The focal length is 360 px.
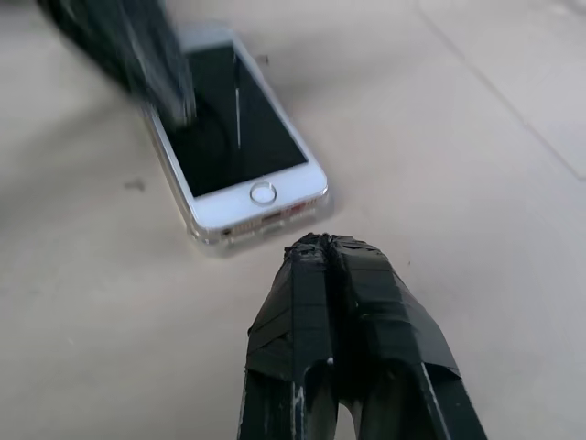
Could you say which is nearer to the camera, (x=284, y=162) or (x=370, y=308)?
(x=370, y=308)

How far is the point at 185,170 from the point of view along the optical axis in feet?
0.483

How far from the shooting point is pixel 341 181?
0.506ft

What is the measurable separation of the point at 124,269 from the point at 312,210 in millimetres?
75

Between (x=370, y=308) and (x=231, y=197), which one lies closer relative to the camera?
(x=370, y=308)

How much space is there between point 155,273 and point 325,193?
2.91 inches

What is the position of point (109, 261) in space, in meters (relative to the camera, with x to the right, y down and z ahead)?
(-0.065, 0.015, 0.130)

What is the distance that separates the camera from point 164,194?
0.476 ft

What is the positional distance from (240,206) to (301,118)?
0.055 meters

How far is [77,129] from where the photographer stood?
152 millimetres

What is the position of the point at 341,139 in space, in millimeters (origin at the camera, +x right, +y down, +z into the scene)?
(24, -36, 164)

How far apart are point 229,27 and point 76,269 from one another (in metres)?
0.143

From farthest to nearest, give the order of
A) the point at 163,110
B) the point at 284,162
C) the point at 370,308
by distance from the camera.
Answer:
the point at 284,162 > the point at 163,110 > the point at 370,308

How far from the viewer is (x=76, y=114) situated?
0.510 ft

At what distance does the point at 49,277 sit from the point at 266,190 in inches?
3.30

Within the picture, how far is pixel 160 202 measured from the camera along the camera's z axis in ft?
0.469

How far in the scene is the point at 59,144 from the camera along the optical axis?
148 mm

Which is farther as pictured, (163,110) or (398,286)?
(163,110)

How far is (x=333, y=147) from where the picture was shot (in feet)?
0.531

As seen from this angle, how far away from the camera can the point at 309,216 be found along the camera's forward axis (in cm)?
14.7

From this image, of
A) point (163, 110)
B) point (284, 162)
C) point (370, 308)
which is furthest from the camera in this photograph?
point (284, 162)

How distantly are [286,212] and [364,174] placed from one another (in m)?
0.039

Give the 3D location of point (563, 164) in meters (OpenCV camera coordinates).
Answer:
(0.138, -0.028, 0.179)
